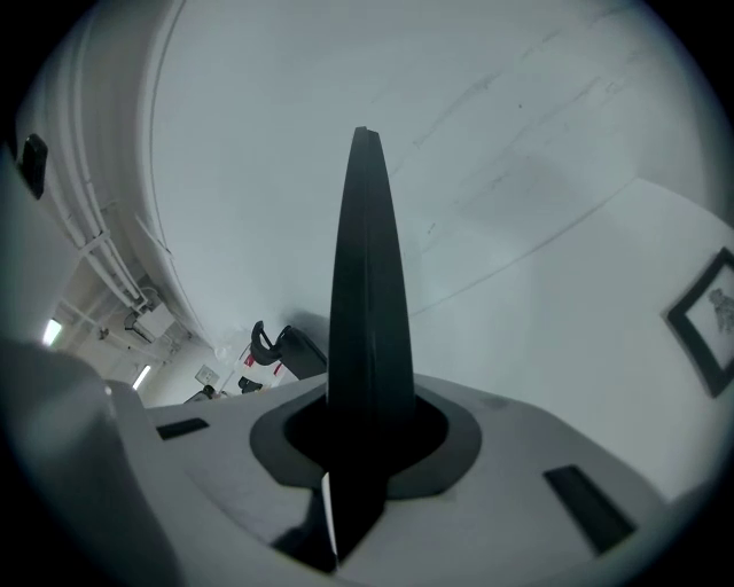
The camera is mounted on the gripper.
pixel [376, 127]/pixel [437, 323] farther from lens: pixel [437, 323]
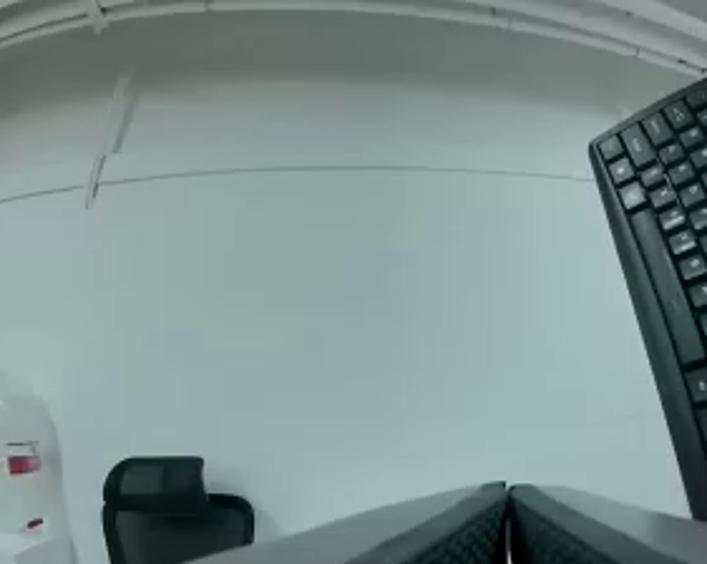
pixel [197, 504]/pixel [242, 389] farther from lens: pixel [242, 389]
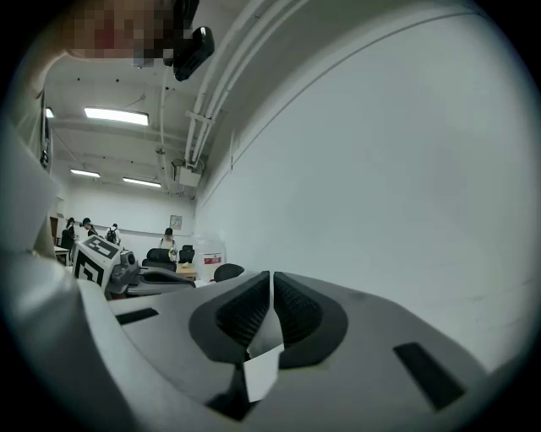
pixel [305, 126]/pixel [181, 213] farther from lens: pixel [181, 213]
